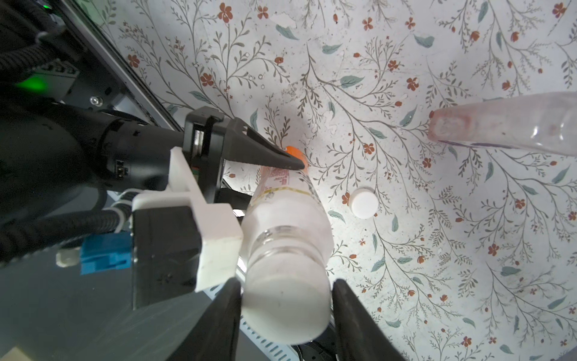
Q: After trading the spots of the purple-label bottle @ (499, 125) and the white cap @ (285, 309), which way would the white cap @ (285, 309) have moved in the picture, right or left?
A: right
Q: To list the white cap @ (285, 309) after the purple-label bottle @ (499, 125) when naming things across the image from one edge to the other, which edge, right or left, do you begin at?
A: right
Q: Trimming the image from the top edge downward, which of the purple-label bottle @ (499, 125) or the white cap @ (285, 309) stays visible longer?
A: the white cap
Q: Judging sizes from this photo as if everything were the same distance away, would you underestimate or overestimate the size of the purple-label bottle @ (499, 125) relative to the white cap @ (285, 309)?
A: underestimate
